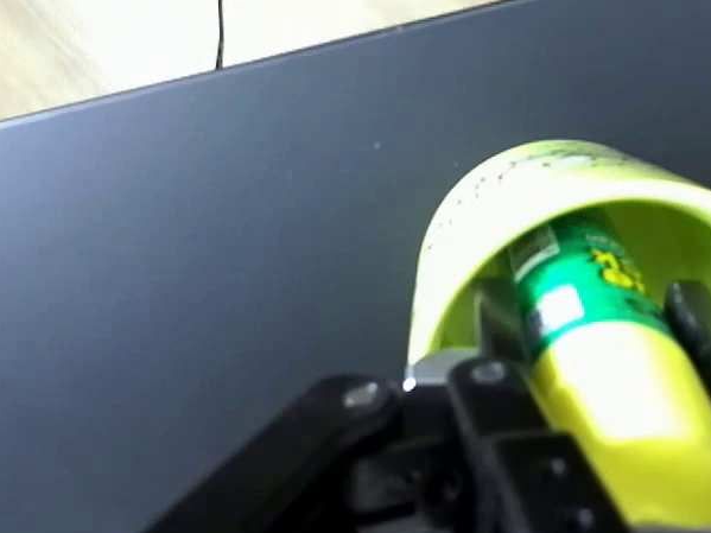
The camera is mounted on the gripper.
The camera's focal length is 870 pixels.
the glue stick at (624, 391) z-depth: 131 millimetres.
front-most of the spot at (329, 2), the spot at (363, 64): The spot at (363, 64).
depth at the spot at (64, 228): 268 millimetres.
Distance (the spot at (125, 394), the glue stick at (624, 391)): 187 millimetres.
